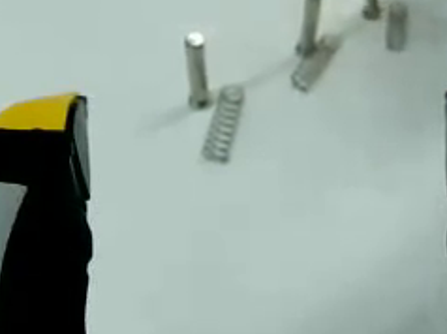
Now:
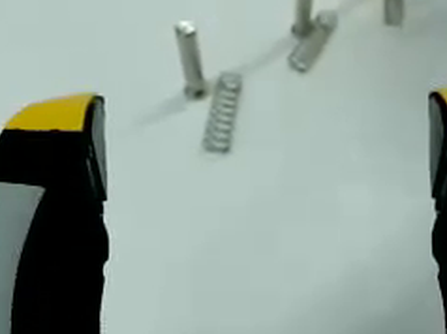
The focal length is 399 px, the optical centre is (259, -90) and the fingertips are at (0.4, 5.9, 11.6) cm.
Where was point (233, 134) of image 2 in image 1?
[233, 145]
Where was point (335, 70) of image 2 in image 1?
[336, 90]
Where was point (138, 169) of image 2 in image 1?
[138, 173]
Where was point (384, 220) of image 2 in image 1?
[386, 235]
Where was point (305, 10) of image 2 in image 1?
[310, 31]
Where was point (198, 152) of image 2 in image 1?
[198, 161]
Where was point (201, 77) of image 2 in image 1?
[206, 89]
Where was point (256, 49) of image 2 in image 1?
[259, 65]
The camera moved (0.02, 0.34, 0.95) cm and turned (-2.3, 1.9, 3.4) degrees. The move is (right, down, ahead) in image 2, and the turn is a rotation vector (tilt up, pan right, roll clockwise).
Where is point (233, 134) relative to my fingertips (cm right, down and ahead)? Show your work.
Same point in image 1: (233, 145)
Lens distortion: too large to triangulate
Depth by eye ≈ 20.6 cm
Right of the camera ≈ -1.5 cm
Down from the camera ≈ 13.1 cm
From the fingertips = (right, down, depth) − fingertips = (-1.5, 13.1, 20.6) − (0.4, 5.9, 11.6) = (-1.9, 7.2, 9.0) cm
Between the fingers? no
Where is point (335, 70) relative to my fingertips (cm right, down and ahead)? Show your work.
Same point in image 1: (336, 90)
Lens distortion: too large to triangulate
Depth by eye ≈ 24.9 cm
Right of the camera ≈ 5.1 cm
Down from the camera ≈ 10.8 cm
From the fingertips = (right, down, depth) − fingertips = (5.1, 10.8, 24.9) − (0.4, 5.9, 11.6) = (4.7, 4.9, 13.3) cm
Between the fingers? no
